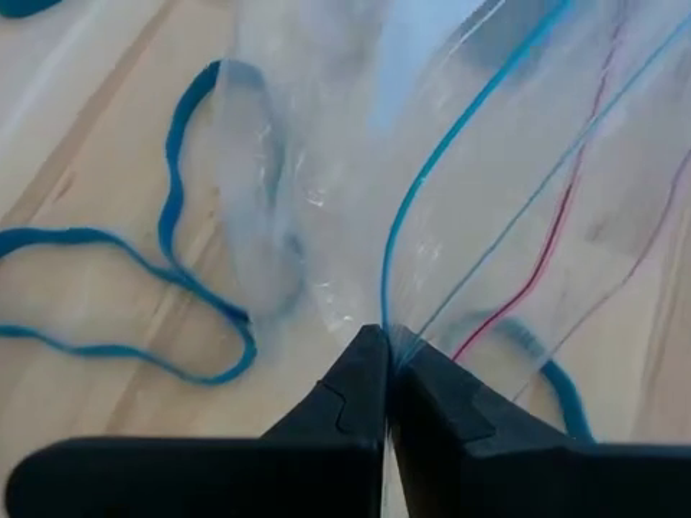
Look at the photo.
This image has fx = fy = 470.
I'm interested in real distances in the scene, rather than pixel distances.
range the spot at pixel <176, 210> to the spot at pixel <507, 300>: 17.4 cm.
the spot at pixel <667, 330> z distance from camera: 22.2 cm.
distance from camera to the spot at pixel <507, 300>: 22.7 cm.
